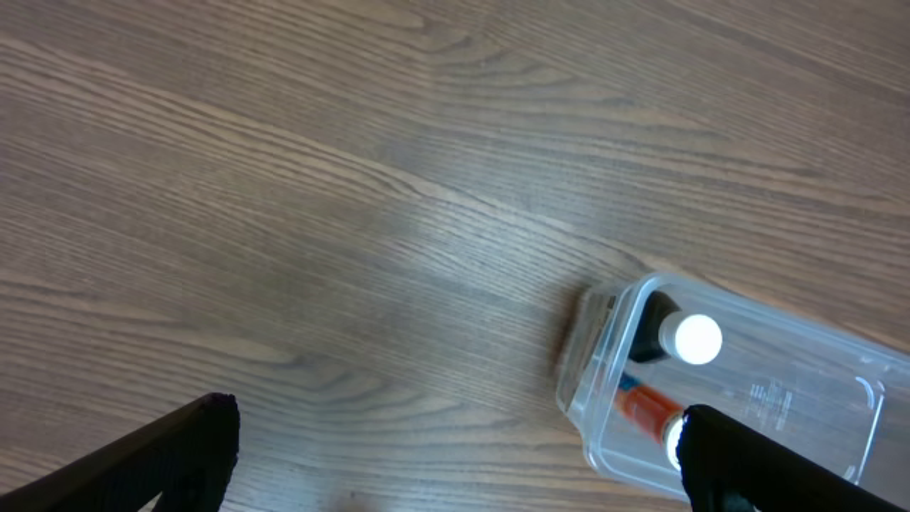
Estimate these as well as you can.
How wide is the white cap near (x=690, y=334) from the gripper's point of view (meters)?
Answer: around 0.036 meters
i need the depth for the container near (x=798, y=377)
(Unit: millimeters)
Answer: around 403 millimeters
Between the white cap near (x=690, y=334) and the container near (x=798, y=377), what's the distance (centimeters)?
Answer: around 22.0 centimeters
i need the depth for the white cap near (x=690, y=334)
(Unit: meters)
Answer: around 0.270 meters
